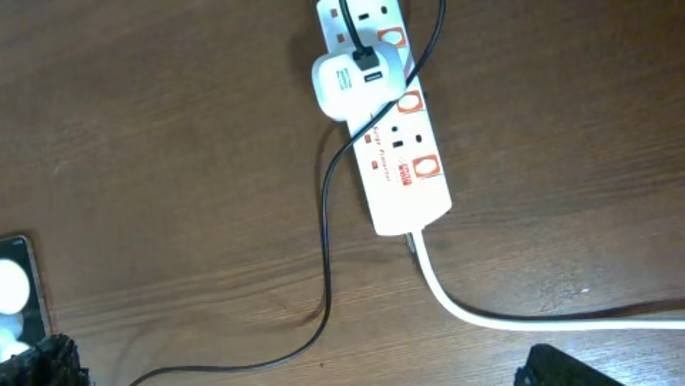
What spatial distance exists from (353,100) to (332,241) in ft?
0.427

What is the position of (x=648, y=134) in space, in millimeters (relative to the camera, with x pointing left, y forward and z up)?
(-246, 391, 47)

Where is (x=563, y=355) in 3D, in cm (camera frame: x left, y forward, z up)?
(-4.0, 8.8, -3.0)

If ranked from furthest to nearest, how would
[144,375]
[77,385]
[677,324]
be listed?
1. [144,375]
2. [677,324]
3. [77,385]

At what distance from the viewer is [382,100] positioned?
36.0cm

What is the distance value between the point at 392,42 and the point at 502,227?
0.591ft

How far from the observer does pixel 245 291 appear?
424mm

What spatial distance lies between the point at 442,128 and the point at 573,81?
11.1 cm

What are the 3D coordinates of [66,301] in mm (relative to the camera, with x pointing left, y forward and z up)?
(278, 442, -109)

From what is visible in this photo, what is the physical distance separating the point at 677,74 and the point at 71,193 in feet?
1.797

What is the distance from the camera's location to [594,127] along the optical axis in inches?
15.54

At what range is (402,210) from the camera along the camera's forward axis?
15.13 inches

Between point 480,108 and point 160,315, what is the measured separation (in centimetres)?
35.0

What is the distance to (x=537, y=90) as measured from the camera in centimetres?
39.9

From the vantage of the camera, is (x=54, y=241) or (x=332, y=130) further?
(x=54, y=241)

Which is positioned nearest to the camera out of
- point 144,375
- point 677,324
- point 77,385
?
point 77,385

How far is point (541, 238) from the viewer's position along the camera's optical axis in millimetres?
399

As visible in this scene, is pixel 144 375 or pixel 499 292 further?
pixel 144 375

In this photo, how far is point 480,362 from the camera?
40.5cm

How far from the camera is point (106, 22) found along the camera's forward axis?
437 millimetres

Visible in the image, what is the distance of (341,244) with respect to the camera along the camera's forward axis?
0.415 metres

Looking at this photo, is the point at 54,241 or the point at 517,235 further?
the point at 54,241

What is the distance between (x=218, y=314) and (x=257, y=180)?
0.131 metres
